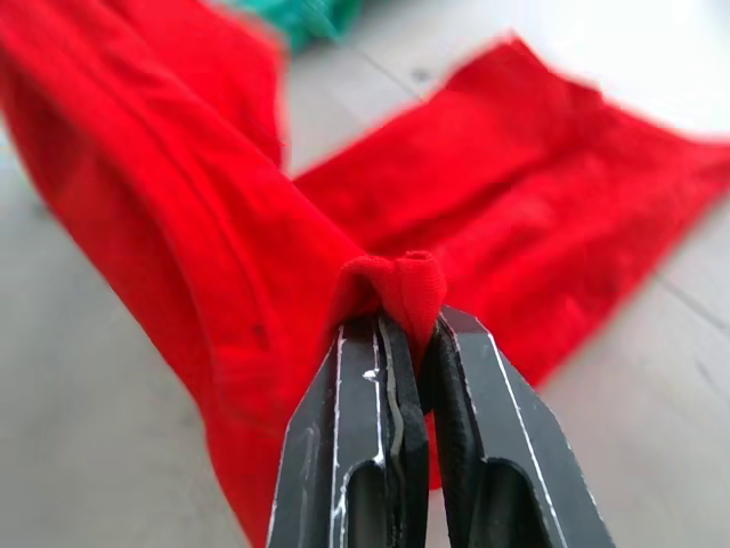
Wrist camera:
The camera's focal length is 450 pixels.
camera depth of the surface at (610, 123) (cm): 21.1
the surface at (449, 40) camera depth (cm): 29.4
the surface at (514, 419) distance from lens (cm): 6.1
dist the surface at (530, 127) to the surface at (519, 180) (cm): 3.3
